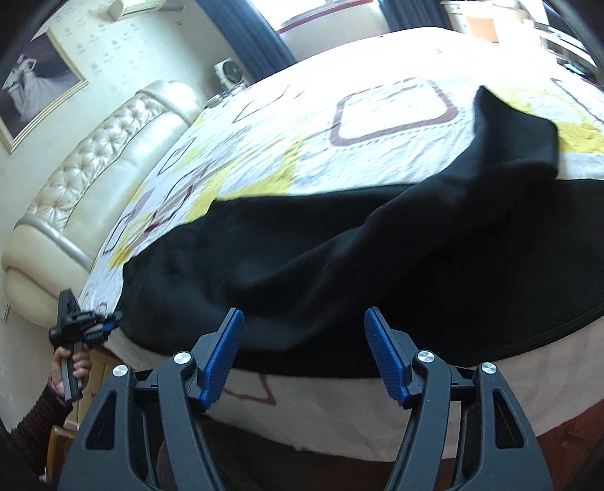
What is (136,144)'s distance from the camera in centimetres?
105.8

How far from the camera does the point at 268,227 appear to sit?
0.254 m

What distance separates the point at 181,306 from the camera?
0.250 metres

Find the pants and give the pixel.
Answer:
[340, 257]

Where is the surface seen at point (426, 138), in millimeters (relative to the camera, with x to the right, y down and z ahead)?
(150, -145, 236)

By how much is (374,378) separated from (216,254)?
0.227m

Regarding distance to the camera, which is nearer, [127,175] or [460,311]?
[460,311]

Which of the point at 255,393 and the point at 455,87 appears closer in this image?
the point at 255,393

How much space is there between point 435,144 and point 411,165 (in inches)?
1.99

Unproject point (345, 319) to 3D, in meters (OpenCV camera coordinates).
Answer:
(0.028, 0.045, 0.156)

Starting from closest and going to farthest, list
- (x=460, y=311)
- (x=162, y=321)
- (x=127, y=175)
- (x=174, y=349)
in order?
(x=460, y=311) < (x=174, y=349) < (x=162, y=321) < (x=127, y=175)

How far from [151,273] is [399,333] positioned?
1.259 feet

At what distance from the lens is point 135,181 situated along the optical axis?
40.91 inches

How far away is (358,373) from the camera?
0.470 ft

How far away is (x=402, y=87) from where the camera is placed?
34.2 cm

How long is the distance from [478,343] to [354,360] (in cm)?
8.7

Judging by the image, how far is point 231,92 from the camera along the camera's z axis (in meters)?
1.728

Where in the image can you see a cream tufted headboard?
(87, 181)

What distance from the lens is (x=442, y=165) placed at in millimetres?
202
